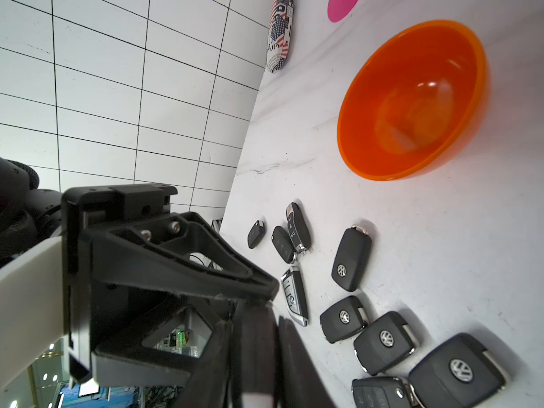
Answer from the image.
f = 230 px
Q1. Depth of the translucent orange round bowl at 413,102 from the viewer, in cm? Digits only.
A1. 22.2

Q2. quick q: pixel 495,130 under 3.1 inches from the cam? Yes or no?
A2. no

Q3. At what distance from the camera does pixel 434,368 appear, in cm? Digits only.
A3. 18.7

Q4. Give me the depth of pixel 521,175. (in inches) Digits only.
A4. 6.7

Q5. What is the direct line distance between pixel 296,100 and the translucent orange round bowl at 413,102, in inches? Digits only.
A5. 9.2

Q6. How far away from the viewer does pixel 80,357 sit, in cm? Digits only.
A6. 10.8

